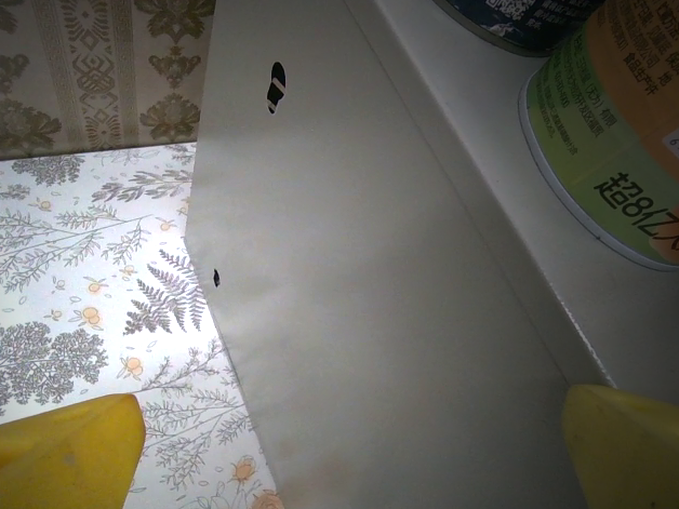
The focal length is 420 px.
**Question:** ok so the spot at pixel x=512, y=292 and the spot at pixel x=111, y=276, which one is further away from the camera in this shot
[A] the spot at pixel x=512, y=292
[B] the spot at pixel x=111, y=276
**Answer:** B

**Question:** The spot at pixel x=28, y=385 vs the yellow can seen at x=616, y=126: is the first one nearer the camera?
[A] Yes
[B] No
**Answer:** B

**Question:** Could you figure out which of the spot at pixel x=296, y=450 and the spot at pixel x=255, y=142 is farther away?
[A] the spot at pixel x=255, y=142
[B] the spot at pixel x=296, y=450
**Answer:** B

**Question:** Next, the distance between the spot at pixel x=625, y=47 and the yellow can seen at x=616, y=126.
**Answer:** 16 millimetres.

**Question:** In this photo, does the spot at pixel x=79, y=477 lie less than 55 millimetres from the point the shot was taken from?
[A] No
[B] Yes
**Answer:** A

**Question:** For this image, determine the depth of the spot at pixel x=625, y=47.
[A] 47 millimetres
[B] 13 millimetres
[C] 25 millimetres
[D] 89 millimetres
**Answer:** D

